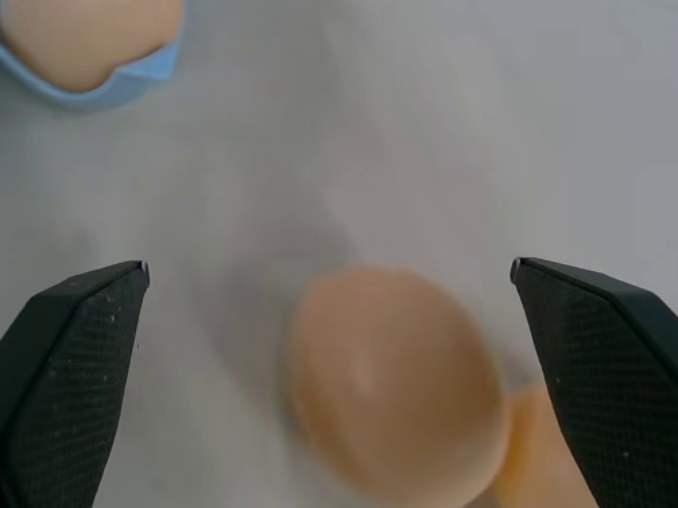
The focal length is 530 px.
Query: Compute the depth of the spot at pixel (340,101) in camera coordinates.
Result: I'd say 190 mm.
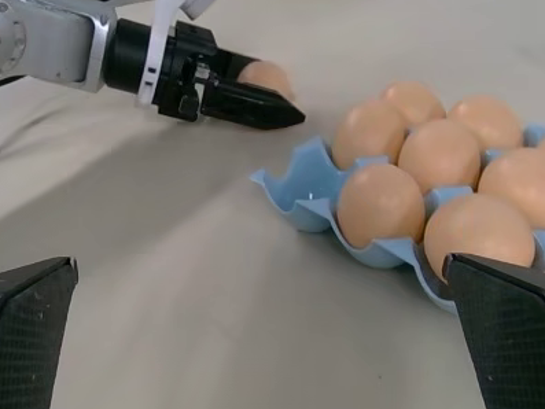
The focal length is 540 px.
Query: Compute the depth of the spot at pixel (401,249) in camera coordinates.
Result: I'd say 237 mm.
